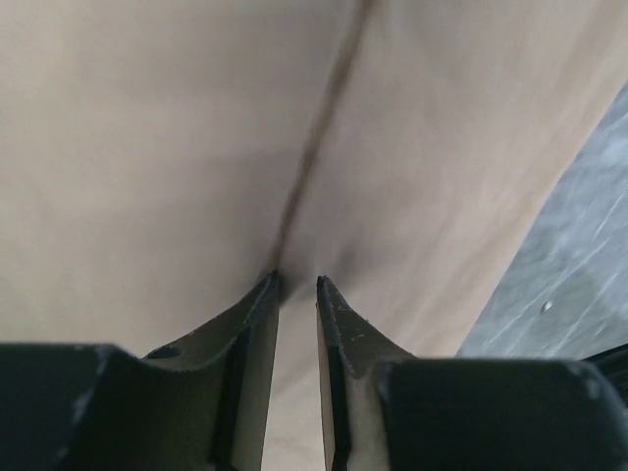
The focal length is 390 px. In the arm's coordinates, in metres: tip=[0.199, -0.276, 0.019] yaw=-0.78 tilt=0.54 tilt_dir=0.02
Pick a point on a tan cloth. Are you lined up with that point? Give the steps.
Tan cloth: pixel (158, 118)
Going straight down, the gripper lands at: (290, 272)
Error right in the picture ≈ -0.039 m
Error up in the picture ≈ 0.064 m
Picture right, in the arm's axes = (cos(yaw), sin(yaw)) = (cos(-0.78), sin(-0.78)) = (0.711, -0.703)
Picture up, in the arm's axes = (-sin(yaw), cos(yaw)) = (0.703, 0.711)
Move = error right × picture right + error up × picture up = -0.039 × (0.711, -0.703) + 0.064 × (0.703, 0.711) = (0.017, 0.073) m
New position = tip + move = (0.199, -0.276) + (0.017, 0.073) = (0.216, -0.203) m
Length of the move = √(0.017² + 0.073²) = 0.075 m
Lined up (within 0.02 m)? 0.075 ≥ 0.02, so no
